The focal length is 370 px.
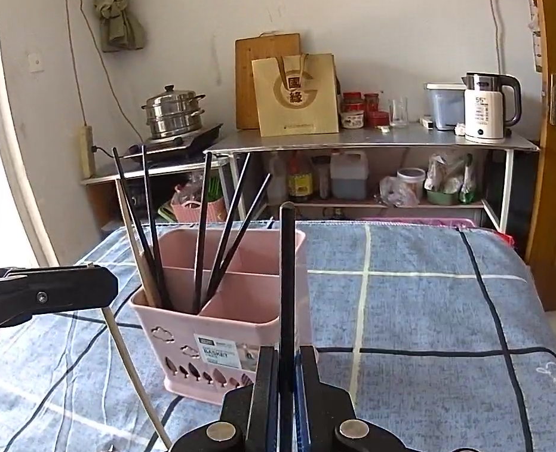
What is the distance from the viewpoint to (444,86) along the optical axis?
121.4cm

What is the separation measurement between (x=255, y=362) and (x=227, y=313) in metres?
0.060

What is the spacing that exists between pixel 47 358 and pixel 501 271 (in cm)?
63.4

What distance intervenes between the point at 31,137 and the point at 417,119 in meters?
1.624

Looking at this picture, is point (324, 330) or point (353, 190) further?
point (353, 190)

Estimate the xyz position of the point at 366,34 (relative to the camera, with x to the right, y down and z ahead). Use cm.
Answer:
(37.6, -84.4, 141.7)

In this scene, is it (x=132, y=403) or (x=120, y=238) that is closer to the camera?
(x=132, y=403)

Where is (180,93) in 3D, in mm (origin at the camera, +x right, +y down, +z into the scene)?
(-409, -569, 1456)

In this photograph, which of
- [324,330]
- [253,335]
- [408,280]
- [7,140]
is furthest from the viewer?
[7,140]

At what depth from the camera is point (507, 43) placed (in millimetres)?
1242

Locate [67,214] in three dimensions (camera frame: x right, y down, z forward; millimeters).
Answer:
(-918, -73, 1427)

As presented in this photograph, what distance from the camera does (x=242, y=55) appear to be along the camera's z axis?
156.6 centimetres

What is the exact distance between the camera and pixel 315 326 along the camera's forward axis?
15.85 inches

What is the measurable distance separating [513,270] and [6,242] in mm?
1840

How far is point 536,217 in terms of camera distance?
1.114 meters

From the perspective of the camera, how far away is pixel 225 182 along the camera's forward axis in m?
1.359

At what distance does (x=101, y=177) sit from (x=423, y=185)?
54.71 inches

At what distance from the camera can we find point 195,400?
0.323 m

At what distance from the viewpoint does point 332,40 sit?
146.7 cm

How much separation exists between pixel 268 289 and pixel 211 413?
133 mm

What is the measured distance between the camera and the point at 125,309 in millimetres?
481

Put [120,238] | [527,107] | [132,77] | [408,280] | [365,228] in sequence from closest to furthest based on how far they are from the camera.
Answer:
[408,280], [365,228], [120,238], [527,107], [132,77]
